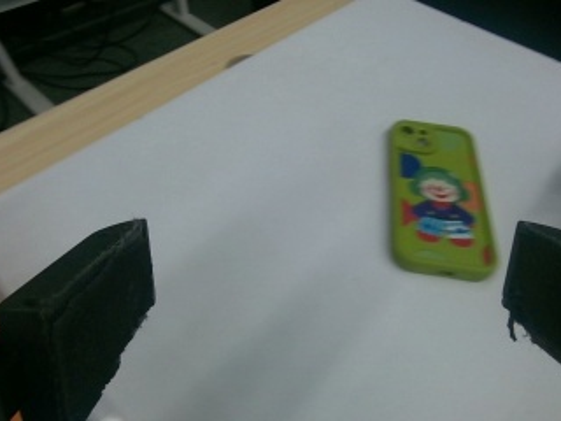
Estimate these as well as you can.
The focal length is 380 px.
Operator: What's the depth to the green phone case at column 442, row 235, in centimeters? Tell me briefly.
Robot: The green phone case at column 442, row 235 is at a depth of 27.7 centimeters.
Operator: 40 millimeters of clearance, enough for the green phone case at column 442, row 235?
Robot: no
